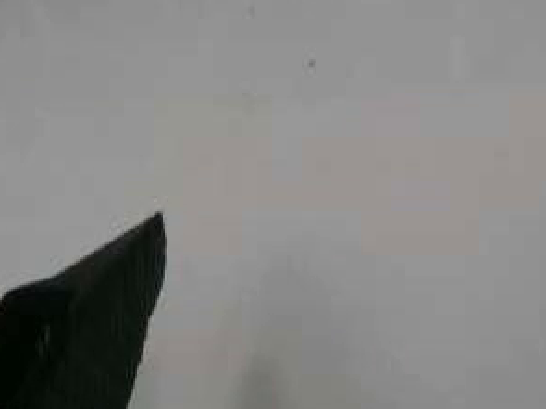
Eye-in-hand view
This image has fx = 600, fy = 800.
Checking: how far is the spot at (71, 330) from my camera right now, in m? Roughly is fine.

0.09

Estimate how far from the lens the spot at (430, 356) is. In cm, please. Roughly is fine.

12

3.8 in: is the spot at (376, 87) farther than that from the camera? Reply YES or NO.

YES

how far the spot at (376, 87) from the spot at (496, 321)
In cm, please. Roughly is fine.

8

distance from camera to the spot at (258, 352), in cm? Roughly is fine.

14

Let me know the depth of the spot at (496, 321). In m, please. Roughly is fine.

0.12

